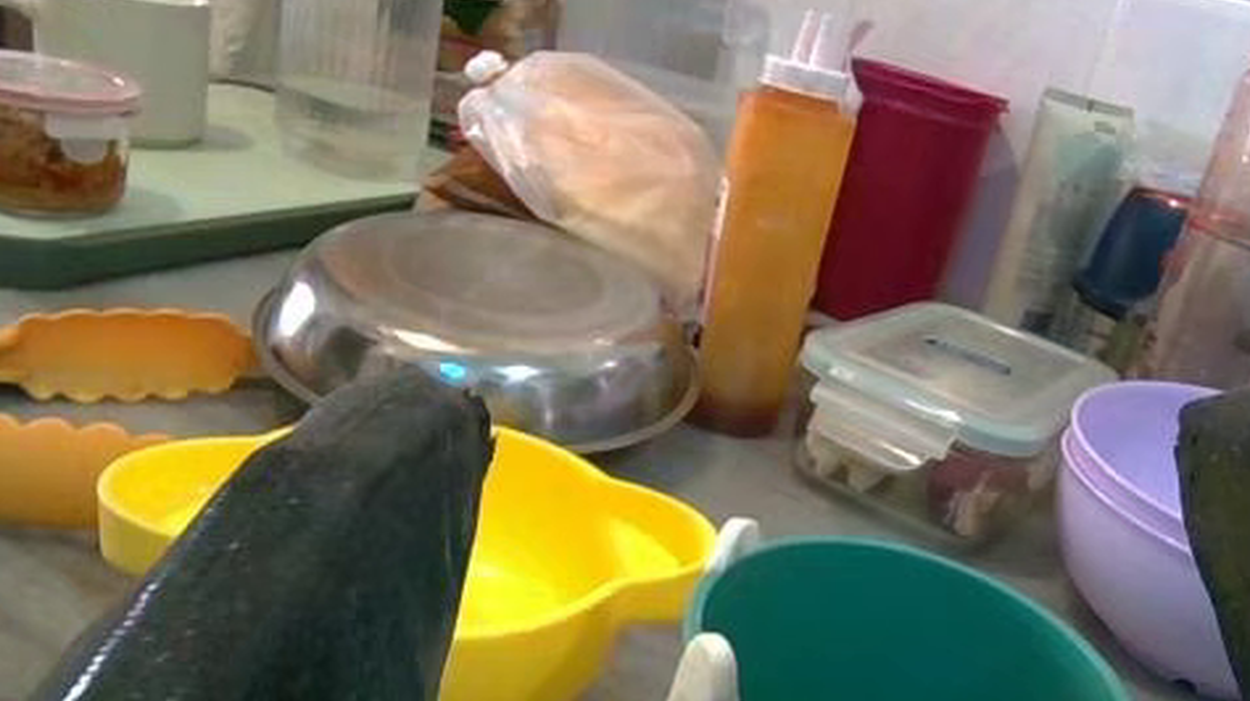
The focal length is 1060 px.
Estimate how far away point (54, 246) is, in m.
0.459
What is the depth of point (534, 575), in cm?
30.3
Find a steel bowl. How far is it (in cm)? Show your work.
Position in the image: (510, 309)
Opposite edges: (279, 285), (694, 364)
Size in pixels = sqrt((694 - 279)^2 + (364 - 285)^2) = 422 px
True size ≈ 16.7 cm
Distance from the camera = focal length * true size / size in pixels = 1060 * 16.7 / 422 = 41.9 cm
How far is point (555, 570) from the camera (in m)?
0.301
